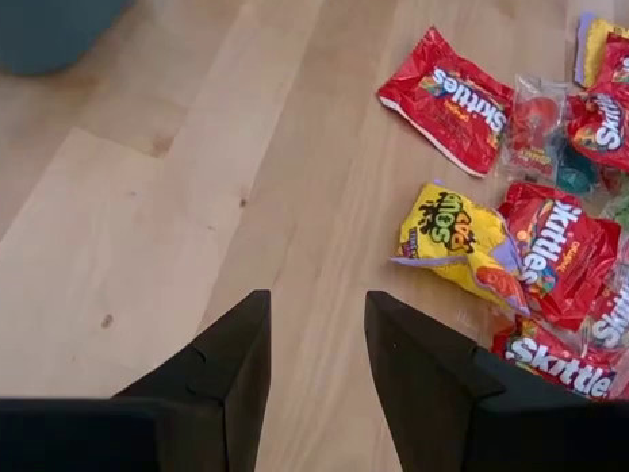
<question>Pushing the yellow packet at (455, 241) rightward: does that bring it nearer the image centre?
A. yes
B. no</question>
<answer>B. no</answer>
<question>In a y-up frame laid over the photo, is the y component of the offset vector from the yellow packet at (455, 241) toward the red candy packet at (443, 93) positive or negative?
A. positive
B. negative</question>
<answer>A. positive</answer>
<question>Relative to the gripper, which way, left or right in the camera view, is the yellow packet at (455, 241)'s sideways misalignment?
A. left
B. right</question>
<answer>B. right</answer>
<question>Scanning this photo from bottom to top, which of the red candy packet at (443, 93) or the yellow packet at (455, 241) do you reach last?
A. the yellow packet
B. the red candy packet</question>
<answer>B. the red candy packet</answer>
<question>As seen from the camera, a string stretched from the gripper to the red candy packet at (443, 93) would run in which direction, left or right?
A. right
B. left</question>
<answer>A. right</answer>
